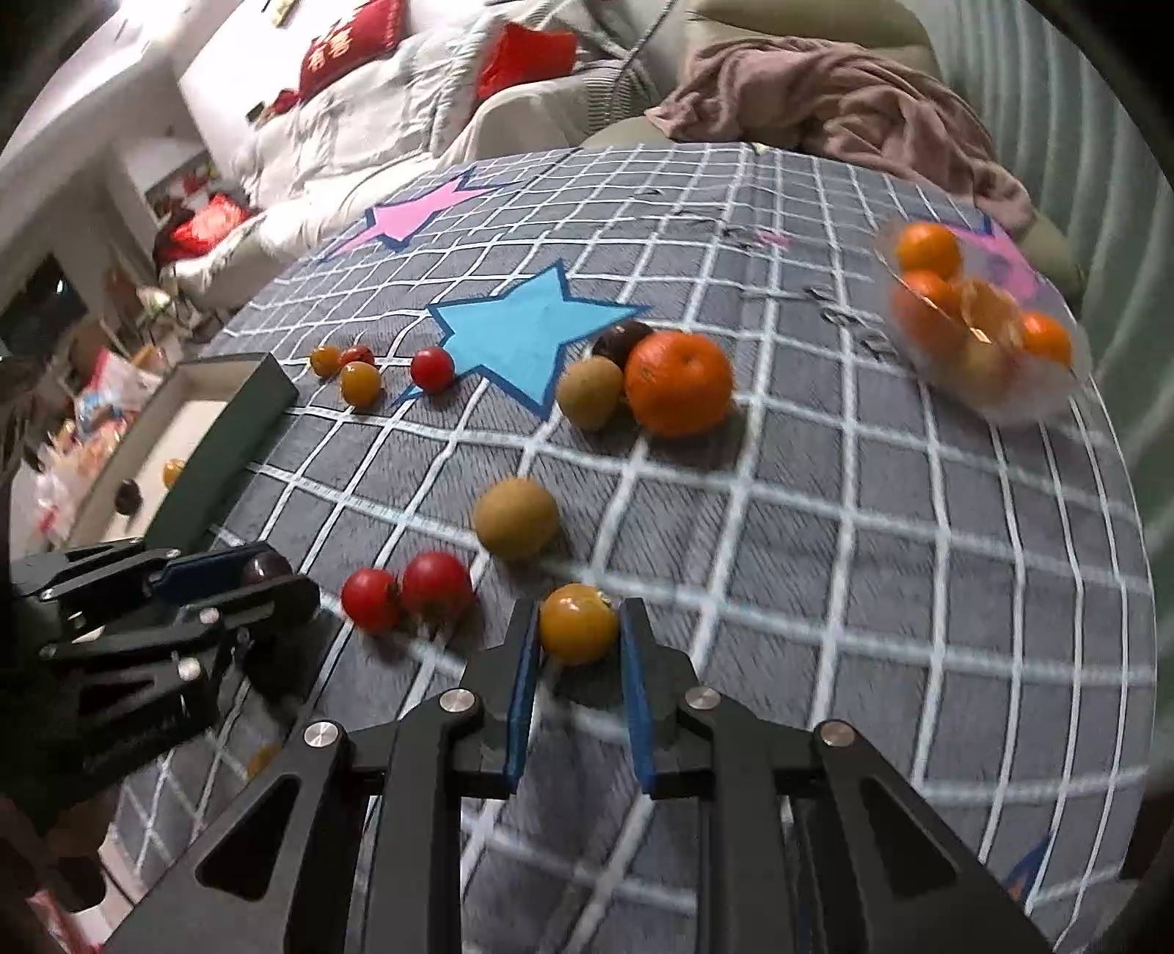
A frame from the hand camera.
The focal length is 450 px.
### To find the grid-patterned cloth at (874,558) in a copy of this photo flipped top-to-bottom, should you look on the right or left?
Right

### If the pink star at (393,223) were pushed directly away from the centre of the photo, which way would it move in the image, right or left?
Left

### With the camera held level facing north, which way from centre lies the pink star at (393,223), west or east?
West

